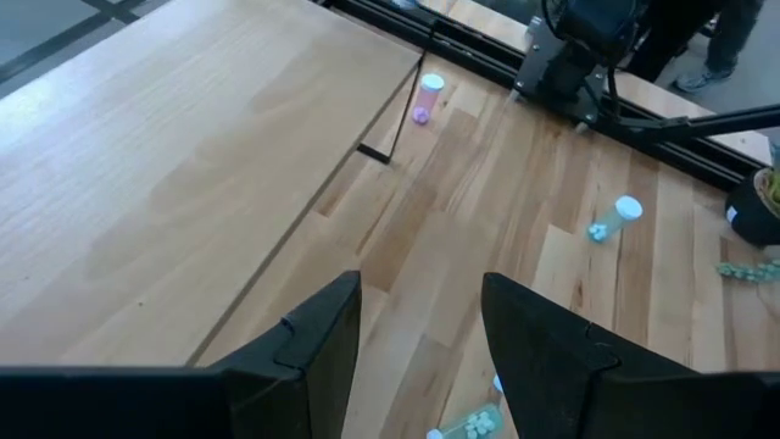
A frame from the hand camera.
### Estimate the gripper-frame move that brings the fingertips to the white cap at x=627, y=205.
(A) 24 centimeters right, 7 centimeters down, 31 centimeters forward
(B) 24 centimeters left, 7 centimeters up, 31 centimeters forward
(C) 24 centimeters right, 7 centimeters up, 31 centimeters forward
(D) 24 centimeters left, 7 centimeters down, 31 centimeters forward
A

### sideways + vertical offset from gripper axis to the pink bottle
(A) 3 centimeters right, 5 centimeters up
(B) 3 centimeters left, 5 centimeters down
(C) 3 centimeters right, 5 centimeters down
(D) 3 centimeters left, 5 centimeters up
A

